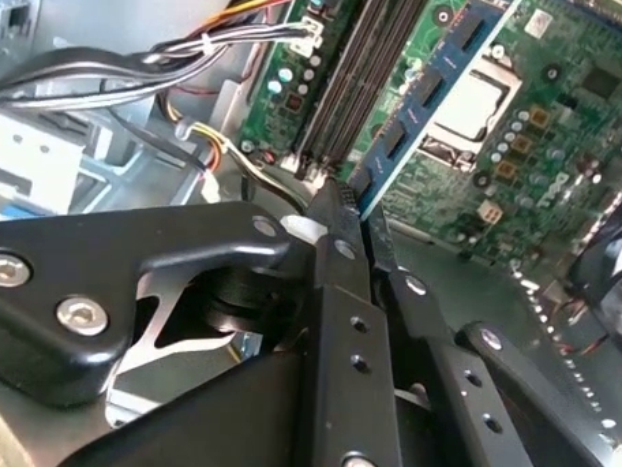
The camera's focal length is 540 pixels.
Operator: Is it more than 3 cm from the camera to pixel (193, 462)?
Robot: Yes.
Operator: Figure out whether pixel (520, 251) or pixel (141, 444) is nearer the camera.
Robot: Pixel (141, 444) is nearer.
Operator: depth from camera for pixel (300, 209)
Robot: Roughly 35.9 cm.
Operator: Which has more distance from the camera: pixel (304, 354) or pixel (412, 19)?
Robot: That would be pixel (412, 19).
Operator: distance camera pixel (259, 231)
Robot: It's 11.6 cm away.
